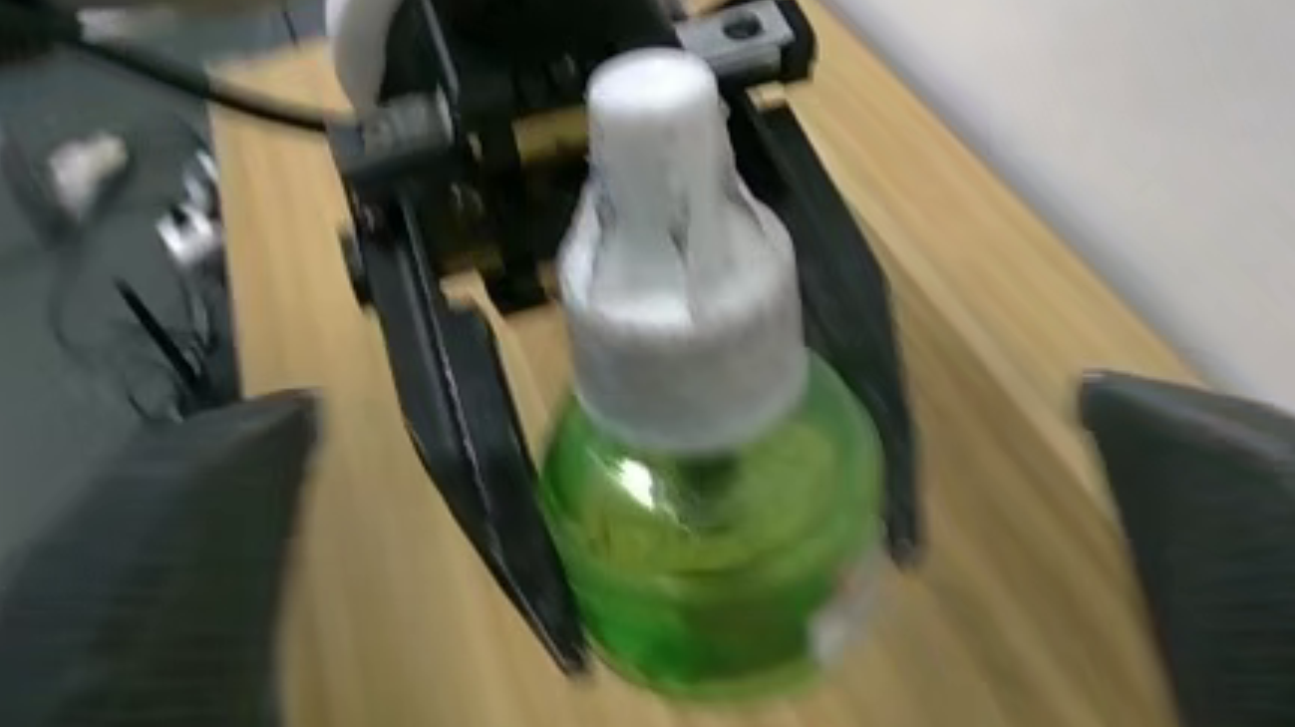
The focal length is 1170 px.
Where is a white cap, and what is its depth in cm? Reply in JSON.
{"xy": [677, 267], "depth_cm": 12.1}
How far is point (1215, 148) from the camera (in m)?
0.40
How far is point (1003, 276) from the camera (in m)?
0.41
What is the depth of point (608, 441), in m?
0.14
